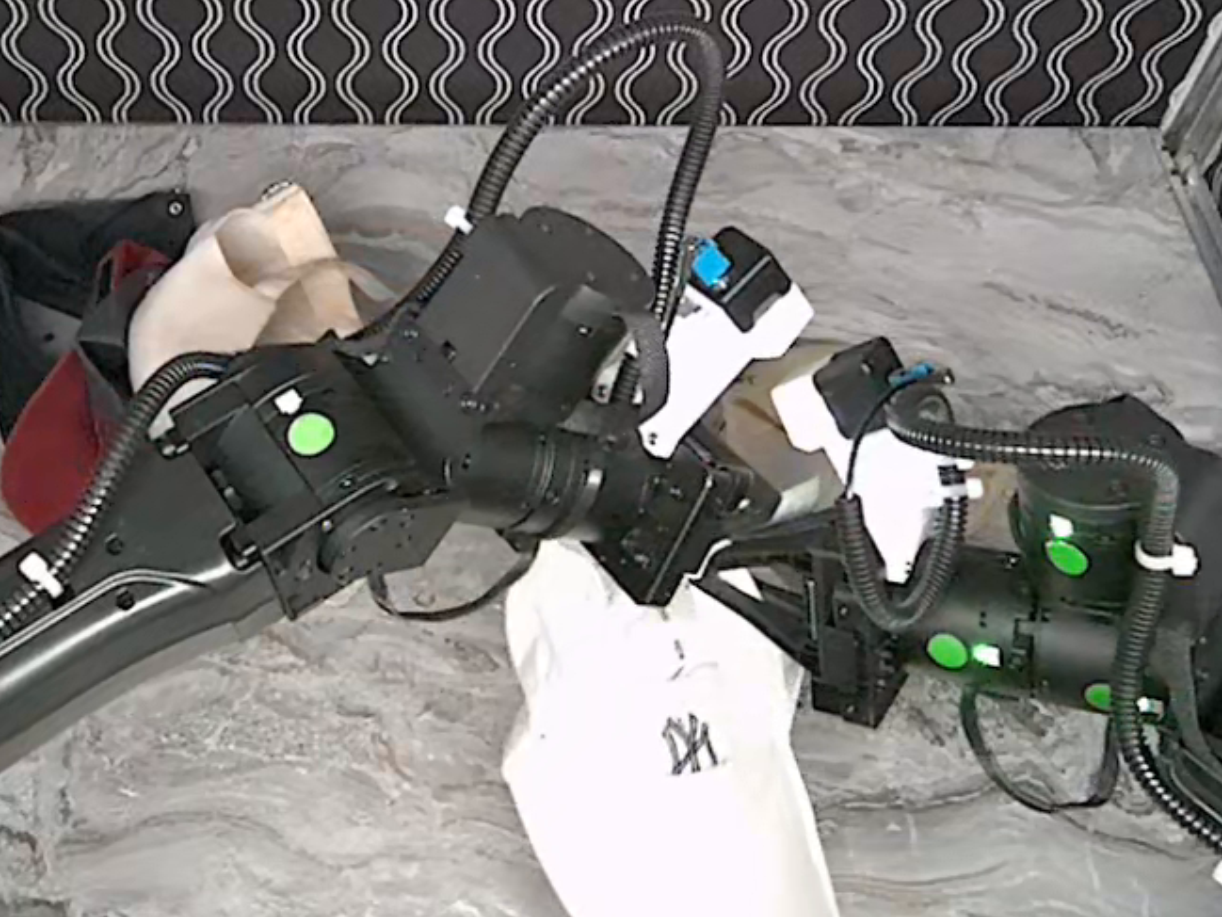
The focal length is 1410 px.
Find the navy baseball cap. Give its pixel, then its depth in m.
(36, 273), 0.996 m
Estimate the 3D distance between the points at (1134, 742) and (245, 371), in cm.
34.2
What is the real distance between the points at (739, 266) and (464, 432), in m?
0.147
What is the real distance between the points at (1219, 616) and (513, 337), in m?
0.265
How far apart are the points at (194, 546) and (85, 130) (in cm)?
85.0
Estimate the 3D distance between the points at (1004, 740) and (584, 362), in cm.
57.1
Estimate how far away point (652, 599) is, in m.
0.559
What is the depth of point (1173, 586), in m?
0.470
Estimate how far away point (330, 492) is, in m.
0.453
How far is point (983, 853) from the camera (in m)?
0.849
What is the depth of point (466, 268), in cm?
49.2
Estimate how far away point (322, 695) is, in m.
0.915
